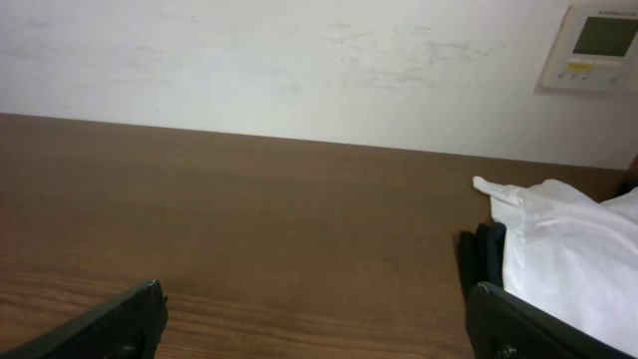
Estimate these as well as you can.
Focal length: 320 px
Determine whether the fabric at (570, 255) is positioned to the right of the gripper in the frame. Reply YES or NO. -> YES
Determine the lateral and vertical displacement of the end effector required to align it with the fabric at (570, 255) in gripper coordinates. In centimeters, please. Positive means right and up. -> [26.4, -14.0]
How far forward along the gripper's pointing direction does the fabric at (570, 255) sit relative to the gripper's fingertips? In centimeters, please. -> 20.0
